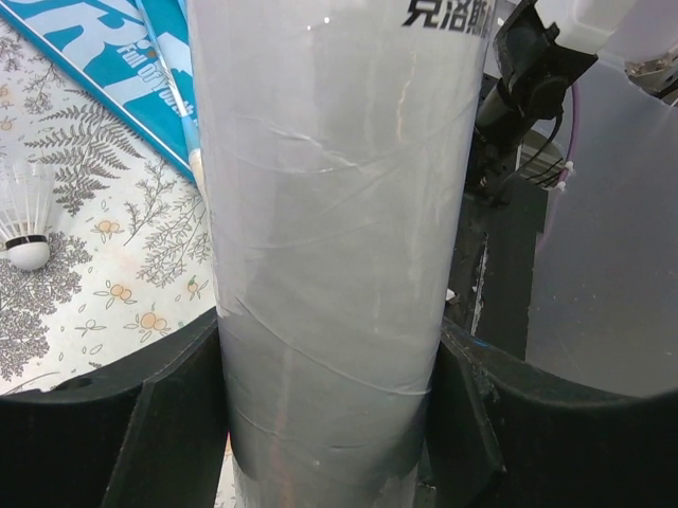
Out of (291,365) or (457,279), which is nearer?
(291,365)

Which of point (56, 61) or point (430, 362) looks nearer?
point (430, 362)

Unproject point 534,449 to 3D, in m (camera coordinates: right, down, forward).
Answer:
(0.030, 0.028, 0.060)

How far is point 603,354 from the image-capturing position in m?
0.408

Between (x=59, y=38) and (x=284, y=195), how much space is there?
473 mm

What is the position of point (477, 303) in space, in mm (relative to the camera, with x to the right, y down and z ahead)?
(141, 44, 399)

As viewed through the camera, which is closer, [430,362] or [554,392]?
[554,392]

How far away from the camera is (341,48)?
6.5 cm

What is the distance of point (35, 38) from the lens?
405 mm

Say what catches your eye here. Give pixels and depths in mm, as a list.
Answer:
- white cardboard tube [328,180]: 73 mm

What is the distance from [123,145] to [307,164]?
1.254 ft

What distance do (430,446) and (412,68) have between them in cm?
10.1

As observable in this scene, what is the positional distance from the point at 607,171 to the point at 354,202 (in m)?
0.583

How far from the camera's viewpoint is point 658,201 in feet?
1.723

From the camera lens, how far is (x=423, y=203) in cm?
7.9

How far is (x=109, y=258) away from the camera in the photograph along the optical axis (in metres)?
0.341

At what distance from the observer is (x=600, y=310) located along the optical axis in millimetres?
431

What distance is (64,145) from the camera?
0.377 metres
